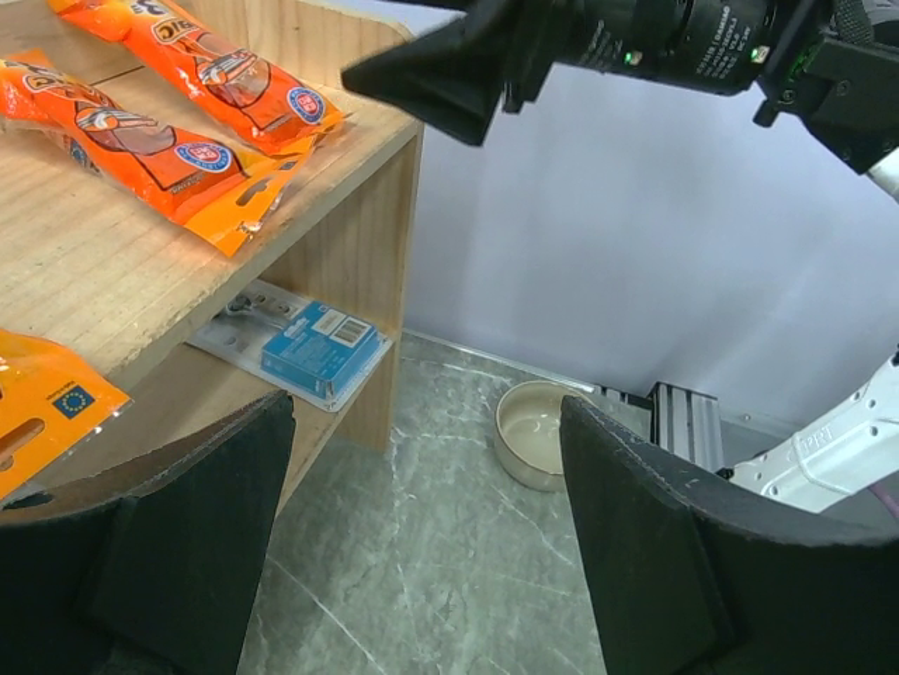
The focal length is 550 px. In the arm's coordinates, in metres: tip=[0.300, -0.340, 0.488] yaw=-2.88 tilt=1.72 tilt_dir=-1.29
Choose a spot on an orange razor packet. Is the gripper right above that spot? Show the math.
Orange razor packet: at (257, 99)
Spot straight below the gripper: below the picture
Error right in the picture ~ -0.109 m
Error up in the picture ~ 0.236 m
Picture right, in the arm's axes = (cos(yaw), sin(yaw)) = (cos(-2.88), sin(-2.88)) = (-0.966, -0.259)
Picture up, in the arm's axes = (-sin(yaw), cos(yaw)) = (0.259, -0.966)
Move = error right * picture right + error up * picture up = -0.109 * (-0.966, -0.259) + 0.236 * (0.259, -0.966) = (0.166, -0.200) m
Goal = tip + move = (0.300, -0.340) + (0.166, -0.200) = (0.466, -0.540) m
Length of the move = sqrt(0.166**2 + (-0.200)**2) = 0.260 m
Lined up (within 0.02 m)? 0.260 >= 0.02, so no
